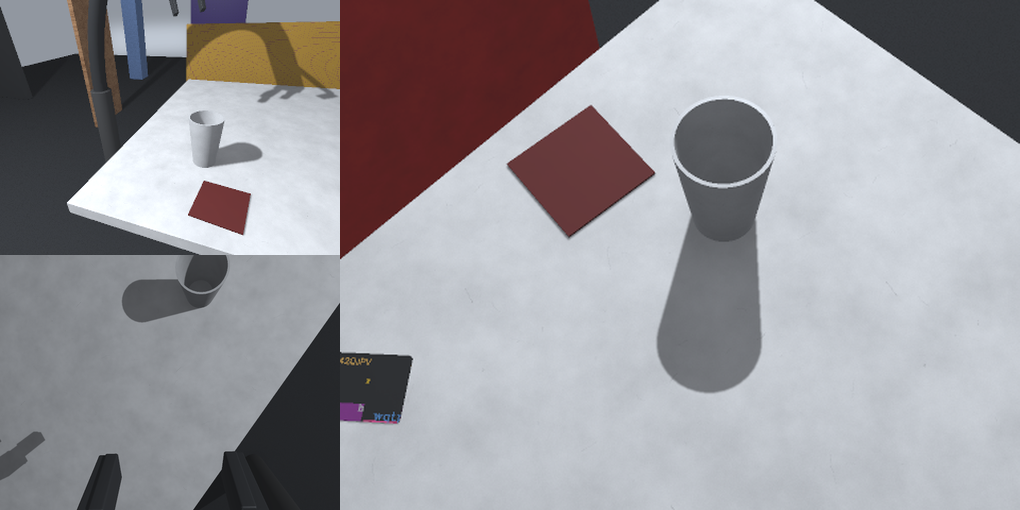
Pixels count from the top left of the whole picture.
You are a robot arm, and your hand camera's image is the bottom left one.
I'd like to know which is nearer the camera: the cup at (201, 277) or point (318, 345). Answer: Going with the cup at (201, 277).
I'd like to know which is nearer the camera: point (321, 460) or point (119, 446). Answer: Going with point (119, 446).
I'd like to know which is nearer the camera: point (130, 363) or point (335, 405). Answer: Going with point (130, 363).
I want to know how far point (53, 446) is from the camera. (Unit: mm) Answer: Close to 480 millimeters.
depth from camera for point (105, 373)
(Unit: mm) Answer: Around 458 millimeters.
Straight-line distance, the cup at (201, 277) to point (318, 345), in mm? Answer: Best guess: 823 millimeters.
Can you measure point (335, 405) to point (130, 363), in mm? Answer: Looks like 981 millimeters.
